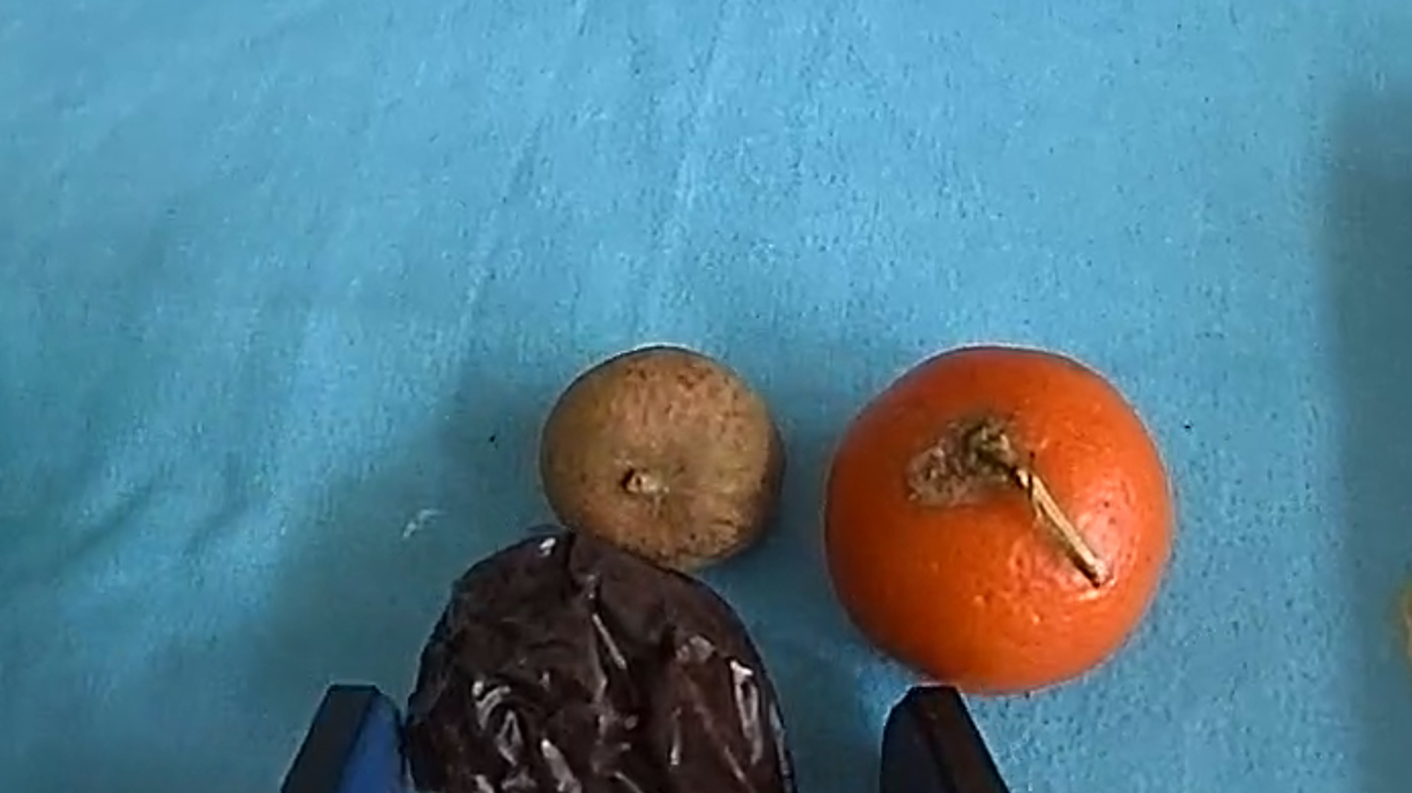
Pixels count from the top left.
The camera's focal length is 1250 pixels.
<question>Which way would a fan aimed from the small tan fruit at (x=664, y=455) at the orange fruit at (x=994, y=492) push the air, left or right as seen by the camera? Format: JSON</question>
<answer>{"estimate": "right"}</answer>
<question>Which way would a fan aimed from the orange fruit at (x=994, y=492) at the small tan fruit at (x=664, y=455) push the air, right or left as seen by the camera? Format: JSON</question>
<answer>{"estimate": "left"}</answer>
